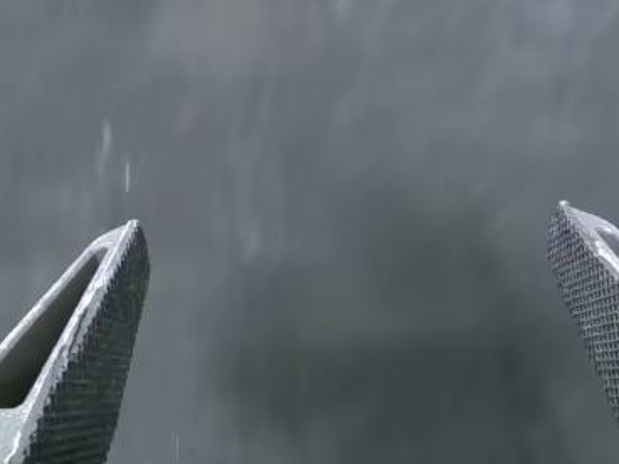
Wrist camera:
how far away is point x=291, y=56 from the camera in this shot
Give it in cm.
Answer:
29.8 cm
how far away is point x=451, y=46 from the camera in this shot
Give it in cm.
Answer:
30.2 cm
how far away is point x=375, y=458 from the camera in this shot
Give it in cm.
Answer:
19.4 cm
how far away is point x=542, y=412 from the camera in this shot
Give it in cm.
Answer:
20.5 cm
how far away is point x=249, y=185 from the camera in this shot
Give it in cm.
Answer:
25.5 cm
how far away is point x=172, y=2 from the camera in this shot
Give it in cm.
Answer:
31.8 cm
